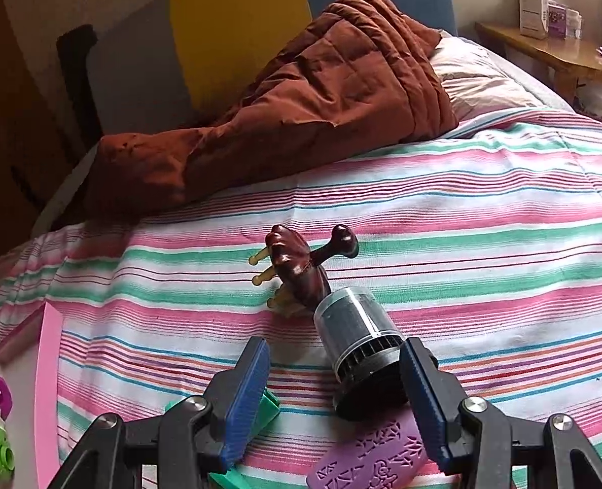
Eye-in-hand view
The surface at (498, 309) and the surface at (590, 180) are 20.8 centimeters apart.
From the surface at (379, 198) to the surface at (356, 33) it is 25.4 centimeters.
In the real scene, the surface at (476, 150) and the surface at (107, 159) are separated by 41.2 centimeters, point to point.
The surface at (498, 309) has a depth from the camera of 17.5 centimeters.
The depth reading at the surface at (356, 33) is 34.4 centimeters.
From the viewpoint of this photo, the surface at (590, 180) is 21.7 centimeters away.
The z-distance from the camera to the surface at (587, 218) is 19.2 centimeters.
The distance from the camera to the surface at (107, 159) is 30.9 centimeters.
